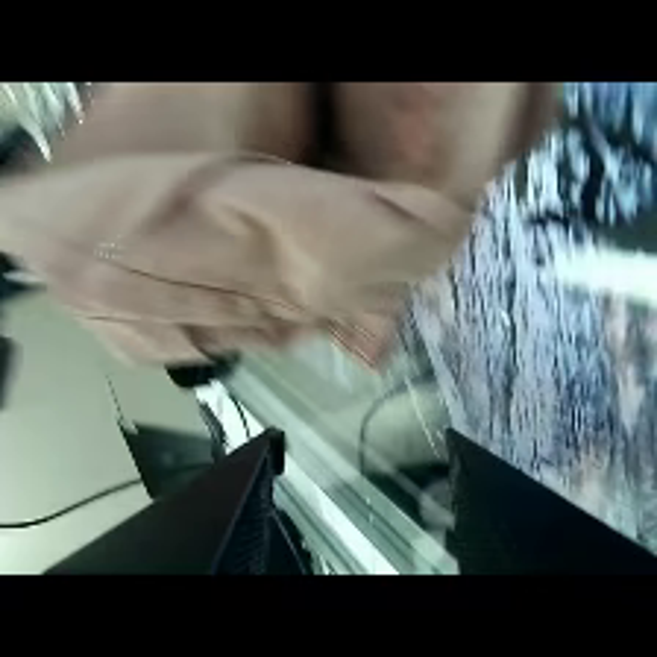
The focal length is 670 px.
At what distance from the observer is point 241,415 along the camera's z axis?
2.762ft

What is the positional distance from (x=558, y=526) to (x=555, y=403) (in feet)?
0.82

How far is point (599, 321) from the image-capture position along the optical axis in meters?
0.30

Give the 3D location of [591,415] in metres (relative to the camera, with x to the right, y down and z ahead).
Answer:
(0.147, 0.024, 0.326)

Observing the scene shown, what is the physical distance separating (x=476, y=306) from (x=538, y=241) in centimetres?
6.2

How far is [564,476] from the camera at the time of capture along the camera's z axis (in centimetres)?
35.6

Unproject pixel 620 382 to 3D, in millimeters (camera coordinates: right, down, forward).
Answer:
(151, 8, 304)

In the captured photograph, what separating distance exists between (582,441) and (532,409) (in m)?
0.03

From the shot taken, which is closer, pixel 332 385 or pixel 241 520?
pixel 241 520

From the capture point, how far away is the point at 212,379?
0.90 m

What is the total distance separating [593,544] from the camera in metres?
0.11

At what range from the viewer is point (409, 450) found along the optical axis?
19.49 inches

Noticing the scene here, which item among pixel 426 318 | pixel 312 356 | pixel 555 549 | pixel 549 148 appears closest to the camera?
pixel 555 549

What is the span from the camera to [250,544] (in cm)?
13.8

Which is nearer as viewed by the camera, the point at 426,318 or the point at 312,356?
the point at 426,318

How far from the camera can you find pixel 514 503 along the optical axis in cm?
12.2

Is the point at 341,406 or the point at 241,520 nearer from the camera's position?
the point at 241,520

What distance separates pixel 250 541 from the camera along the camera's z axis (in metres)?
0.14

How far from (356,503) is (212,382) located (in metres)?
0.36

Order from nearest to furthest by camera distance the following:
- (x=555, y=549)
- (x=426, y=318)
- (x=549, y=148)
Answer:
(x=555, y=549), (x=549, y=148), (x=426, y=318)

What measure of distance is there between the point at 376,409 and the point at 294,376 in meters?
0.14

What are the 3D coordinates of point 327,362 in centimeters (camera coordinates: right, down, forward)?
(3.5, -0.3, 57.4)

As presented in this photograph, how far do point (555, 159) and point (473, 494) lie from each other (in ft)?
0.71
